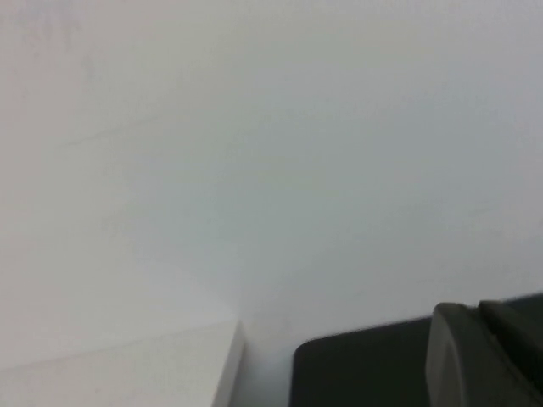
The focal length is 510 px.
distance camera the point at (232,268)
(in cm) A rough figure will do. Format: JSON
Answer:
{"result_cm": 74}
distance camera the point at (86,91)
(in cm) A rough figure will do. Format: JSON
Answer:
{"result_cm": 68}
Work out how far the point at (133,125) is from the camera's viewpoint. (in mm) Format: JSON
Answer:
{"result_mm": 686}
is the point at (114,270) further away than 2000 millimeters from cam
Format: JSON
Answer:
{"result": false}
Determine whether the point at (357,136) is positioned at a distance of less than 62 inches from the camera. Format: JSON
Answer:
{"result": true}
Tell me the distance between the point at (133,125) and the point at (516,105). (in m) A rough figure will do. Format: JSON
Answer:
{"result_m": 0.48}
